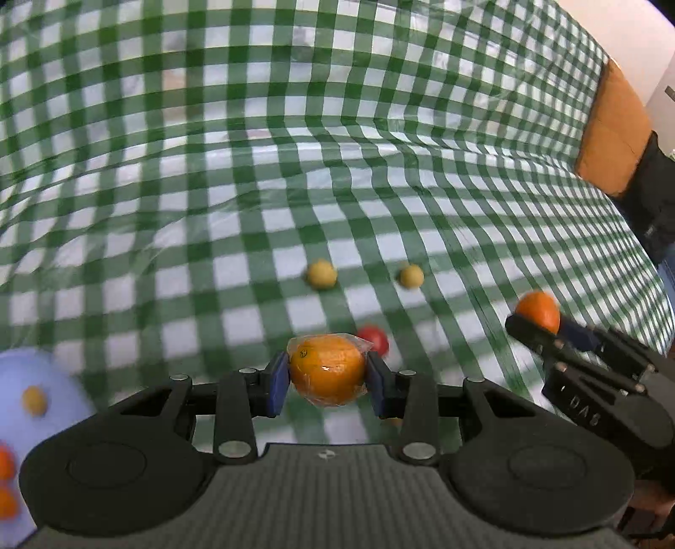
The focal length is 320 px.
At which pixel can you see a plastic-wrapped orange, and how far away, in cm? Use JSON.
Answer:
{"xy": [327, 366], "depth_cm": 12.2}

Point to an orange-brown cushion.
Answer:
(612, 127)

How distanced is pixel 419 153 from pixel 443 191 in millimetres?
75

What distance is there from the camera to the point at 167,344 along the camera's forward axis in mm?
244

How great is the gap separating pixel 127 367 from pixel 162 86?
1.164 feet

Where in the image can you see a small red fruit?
[374,339]

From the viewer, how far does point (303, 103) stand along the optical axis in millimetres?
418

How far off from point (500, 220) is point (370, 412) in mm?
364

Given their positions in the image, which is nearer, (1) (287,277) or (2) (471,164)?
(1) (287,277)

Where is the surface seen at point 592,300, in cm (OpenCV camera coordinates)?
(46.2, 3.3, 40.6)

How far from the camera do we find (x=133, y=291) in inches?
10.16

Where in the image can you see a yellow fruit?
[35, 400]

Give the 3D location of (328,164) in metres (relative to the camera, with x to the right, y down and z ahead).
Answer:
(0.000, -0.154, 0.392)

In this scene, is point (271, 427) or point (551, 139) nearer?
point (271, 427)

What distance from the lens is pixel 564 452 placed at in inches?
1.83

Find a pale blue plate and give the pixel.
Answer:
[51, 380]

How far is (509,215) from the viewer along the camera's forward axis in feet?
1.494

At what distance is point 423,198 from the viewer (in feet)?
1.345

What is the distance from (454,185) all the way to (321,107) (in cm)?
24.0

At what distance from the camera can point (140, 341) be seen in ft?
0.785

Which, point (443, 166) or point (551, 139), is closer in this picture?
point (443, 166)

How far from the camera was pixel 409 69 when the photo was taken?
412mm
